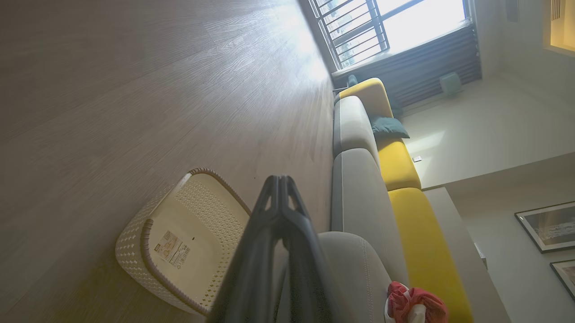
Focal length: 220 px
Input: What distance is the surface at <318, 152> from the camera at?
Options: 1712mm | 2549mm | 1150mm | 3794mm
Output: 1712mm
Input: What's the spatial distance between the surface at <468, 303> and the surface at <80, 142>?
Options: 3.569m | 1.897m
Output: 1.897m
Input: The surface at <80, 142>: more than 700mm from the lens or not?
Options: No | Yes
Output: No
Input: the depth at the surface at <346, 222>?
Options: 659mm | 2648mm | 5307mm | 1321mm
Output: 1321mm
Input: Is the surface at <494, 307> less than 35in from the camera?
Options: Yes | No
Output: No
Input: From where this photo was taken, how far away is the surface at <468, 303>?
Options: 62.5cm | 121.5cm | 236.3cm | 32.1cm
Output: 121.5cm
